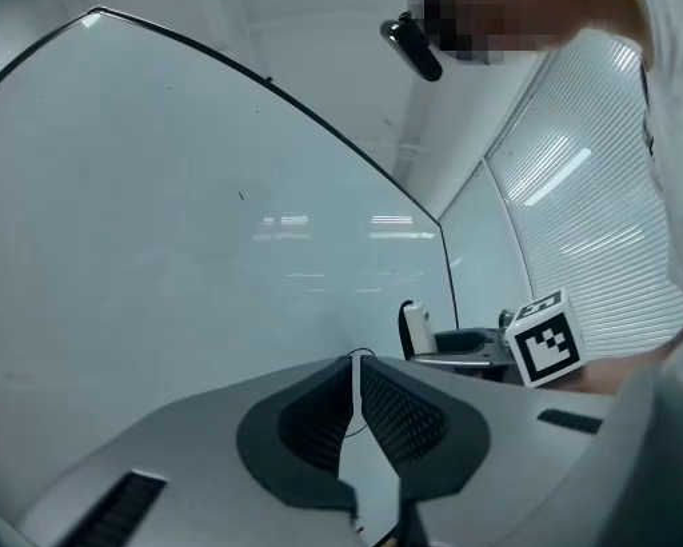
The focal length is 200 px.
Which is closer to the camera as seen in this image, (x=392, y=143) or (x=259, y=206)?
(x=259, y=206)

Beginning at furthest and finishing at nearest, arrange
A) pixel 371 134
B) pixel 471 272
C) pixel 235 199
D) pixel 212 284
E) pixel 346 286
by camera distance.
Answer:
1. pixel 371 134
2. pixel 471 272
3. pixel 346 286
4. pixel 235 199
5. pixel 212 284

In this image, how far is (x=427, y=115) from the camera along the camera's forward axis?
174.4cm

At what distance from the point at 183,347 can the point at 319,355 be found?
0.165 m

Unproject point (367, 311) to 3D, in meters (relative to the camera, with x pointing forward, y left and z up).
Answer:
(0.356, -0.046, -0.069)

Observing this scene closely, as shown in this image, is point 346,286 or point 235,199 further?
point 346,286

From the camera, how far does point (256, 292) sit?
0.739 ft

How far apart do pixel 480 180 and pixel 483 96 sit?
676 millimetres

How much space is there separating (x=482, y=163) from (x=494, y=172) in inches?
5.86

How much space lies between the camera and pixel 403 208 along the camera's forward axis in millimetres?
565

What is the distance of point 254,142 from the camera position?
0.252 meters

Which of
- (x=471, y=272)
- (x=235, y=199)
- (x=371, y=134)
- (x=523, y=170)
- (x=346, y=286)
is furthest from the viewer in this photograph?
(x=371, y=134)

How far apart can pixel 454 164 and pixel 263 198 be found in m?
1.892

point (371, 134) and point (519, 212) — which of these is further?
point (371, 134)

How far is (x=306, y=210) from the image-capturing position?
0.303m

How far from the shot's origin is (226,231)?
0.692 feet

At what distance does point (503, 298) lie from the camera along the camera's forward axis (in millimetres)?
1042

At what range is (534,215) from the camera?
2.577 feet

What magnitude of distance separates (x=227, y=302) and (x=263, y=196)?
14.4 cm

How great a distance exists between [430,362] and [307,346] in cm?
15.5

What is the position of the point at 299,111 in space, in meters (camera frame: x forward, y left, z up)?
(0.329, 0.089, 0.320)

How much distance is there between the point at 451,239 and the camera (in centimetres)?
165.7

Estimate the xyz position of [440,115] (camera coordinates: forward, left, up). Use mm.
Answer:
(1562, -990, 1610)
